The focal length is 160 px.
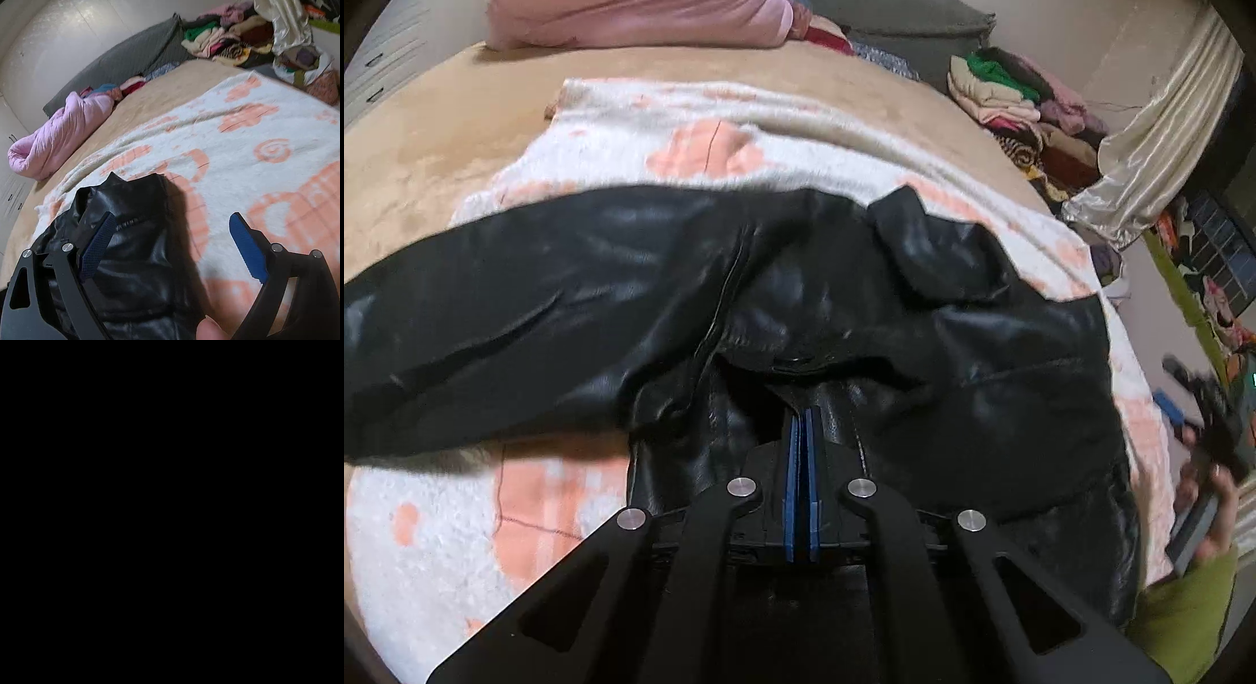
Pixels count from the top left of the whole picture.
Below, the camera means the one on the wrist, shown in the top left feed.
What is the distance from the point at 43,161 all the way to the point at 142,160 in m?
0.91

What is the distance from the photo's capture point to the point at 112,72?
1537 millimetres

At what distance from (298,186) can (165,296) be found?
20.6cm

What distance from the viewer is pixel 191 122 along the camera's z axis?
0.40 metres

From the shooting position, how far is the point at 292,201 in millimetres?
151

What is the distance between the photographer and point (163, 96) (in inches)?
29.18

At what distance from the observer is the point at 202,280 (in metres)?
0.15

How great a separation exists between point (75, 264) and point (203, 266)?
147mm

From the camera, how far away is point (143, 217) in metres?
0.19

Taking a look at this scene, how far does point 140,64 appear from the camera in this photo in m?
1.50

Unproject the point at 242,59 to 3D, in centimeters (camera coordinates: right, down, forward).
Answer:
(59.8, -92.4, 99.1)

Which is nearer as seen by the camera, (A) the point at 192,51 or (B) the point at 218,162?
(B) the point at 218,162

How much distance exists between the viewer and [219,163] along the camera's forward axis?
260 mm

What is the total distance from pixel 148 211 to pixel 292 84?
1.32 m

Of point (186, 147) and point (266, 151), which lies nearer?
point (266, 151)

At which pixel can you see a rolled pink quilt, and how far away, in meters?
[63, 136], 0.840 meters

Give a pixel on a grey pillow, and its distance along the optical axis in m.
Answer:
(126, 60), 1.476 m

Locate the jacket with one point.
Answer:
[131, 235]

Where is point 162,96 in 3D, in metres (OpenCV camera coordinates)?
(-0.039, -0.374, 0.755)

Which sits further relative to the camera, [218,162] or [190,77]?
[190,77]

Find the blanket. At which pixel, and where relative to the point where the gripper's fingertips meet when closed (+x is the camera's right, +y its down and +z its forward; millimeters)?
[278, 162], offset (157, -49, 69)
